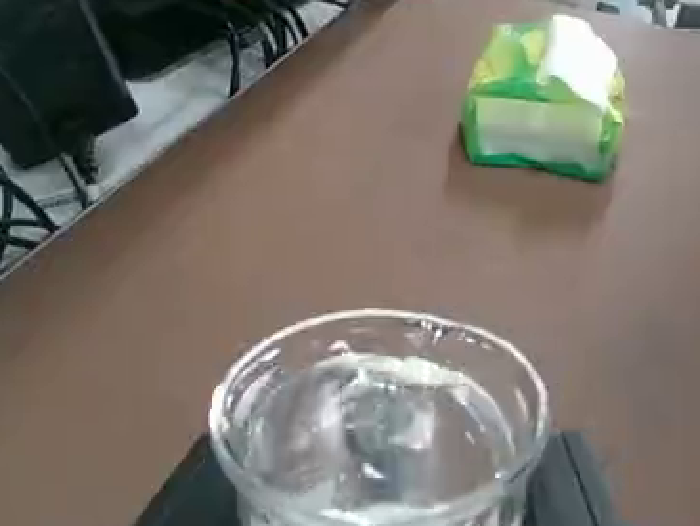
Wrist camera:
need distance pixel <306, 186> to pixel <186, 366>
(in inches)
about 6.3 inches

need distance pixel <278, 98> to pixel <568, 94>
(in inches)
about 9.0 inches

need distance pixel <597, 442> to pixel <333, 83>
(in inches)
about 14.7 inches

